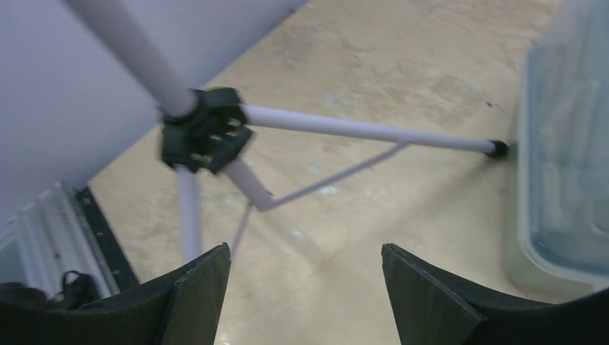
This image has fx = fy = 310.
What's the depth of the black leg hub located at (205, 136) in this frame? approximately 7.2in
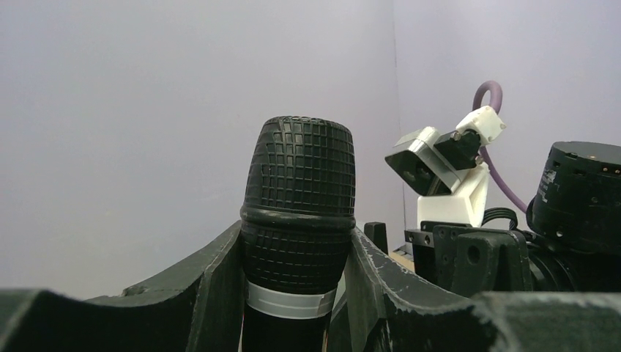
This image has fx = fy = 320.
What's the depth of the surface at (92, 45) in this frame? approximately 20.0in
